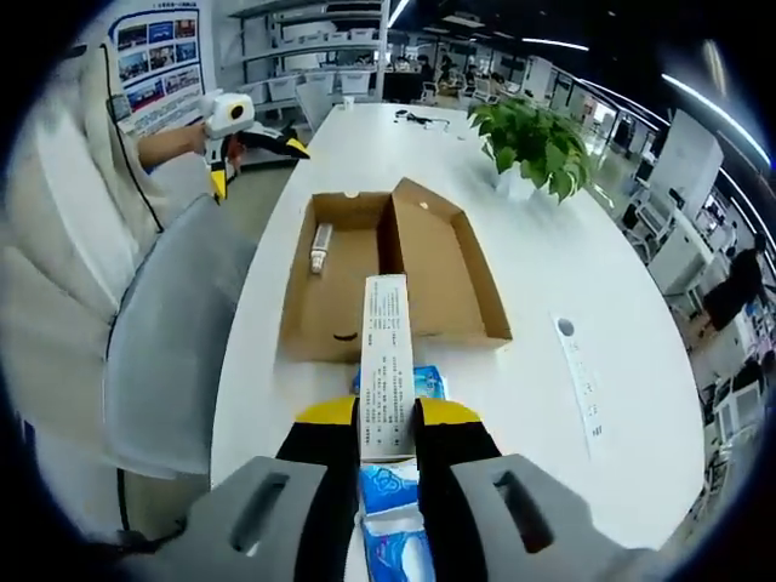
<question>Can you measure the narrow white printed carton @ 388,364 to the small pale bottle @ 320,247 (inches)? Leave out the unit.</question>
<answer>14</answer>
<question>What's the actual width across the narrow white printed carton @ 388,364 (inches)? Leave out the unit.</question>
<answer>1</answer>
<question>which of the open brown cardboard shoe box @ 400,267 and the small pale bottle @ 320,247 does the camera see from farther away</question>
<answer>small pale bottle</answer>
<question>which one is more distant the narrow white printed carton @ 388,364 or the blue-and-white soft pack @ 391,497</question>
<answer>blue-and-white soft pack</answer>
